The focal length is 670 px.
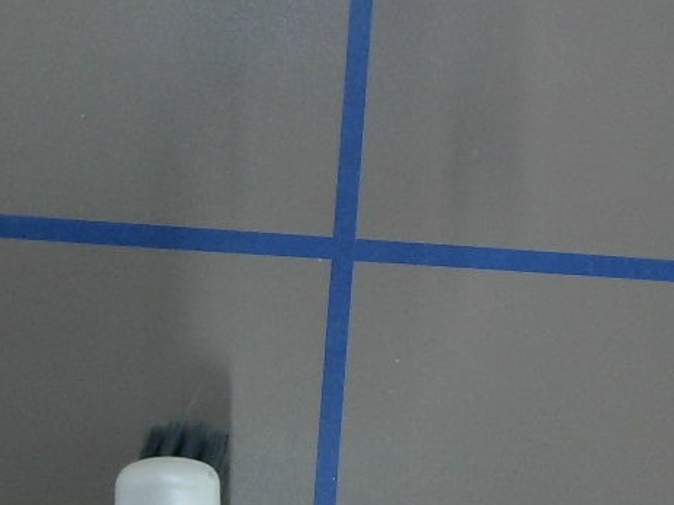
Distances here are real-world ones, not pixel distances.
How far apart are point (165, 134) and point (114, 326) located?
0.282 ft

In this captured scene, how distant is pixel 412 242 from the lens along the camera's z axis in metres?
0.301

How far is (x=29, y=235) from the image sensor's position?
0.941ft

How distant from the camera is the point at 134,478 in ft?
0.783

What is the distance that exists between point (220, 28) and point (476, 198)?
0.135 meters

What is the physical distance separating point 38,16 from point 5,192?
7.6cm

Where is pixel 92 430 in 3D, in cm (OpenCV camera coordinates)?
(-10.6, 7.7, 29.0)

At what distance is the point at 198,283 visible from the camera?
0.293 metres

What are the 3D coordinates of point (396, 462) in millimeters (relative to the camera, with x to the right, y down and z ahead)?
(27, 94, 301)

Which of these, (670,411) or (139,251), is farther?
(670,411)

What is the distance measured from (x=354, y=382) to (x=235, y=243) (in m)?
0.081

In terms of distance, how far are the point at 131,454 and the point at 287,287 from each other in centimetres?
9.9

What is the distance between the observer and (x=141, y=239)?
0.291 meters

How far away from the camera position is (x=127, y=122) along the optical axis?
11.40 inches

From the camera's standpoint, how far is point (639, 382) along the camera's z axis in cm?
31.0

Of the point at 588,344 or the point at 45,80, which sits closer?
the point at 45,80

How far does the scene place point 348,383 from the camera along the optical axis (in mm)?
299

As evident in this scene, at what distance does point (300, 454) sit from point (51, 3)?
222 millimetres

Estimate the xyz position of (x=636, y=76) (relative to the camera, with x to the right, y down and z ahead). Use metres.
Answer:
(0.136, -0.080, 0.309)

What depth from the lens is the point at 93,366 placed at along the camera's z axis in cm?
28.9
